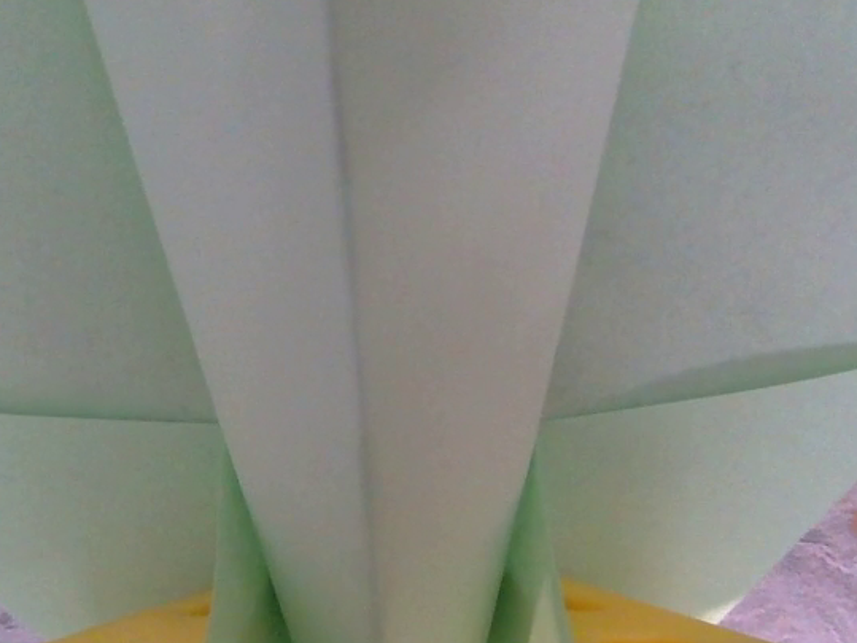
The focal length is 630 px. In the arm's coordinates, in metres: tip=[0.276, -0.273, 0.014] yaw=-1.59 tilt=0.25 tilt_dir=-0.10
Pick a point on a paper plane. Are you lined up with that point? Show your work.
Paper plane: pixel (387, 355)
Spot straight below the gripper: (387, 606)
Error right in the image ≈ -0.001 m
Error up in the image ≈ 0.041 m
Image right, in the arm's axes = (cos(yaw), sin(yaw)) = (cos(-1.59), sin(-1.59)) = (-0.019, -1.000)
Image up, in the arm's axes = (-sin(yaw), cos(yaw)) = (1.000, -0.019)
Move = error right × image right + error up × image up = -0.001 × (-0.019, -1.000) + 0.041 × (1.000, -0.019) = (0.041, 0.000) m
Goal = tip + move = (0.276, -0.273) + (0.041, 0.000) = (0.317, -0.273) m
Length of the move = √(0.041² + 0.000²) = 0.041 m
Lined up (within 0.02 m)? 0.041 ≥ 0.02, so no
